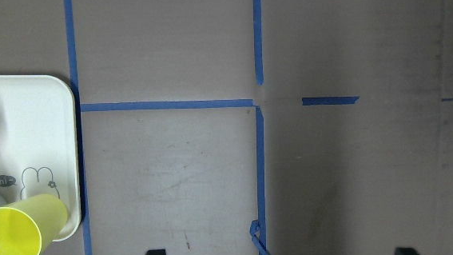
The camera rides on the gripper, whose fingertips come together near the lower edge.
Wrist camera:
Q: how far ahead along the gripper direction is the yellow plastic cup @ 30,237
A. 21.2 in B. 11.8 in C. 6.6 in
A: B. 11.8 in
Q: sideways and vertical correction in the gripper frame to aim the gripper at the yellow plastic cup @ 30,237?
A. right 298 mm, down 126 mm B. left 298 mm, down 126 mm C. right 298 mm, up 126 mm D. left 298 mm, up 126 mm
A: B. left 298 mm, down 126 mm
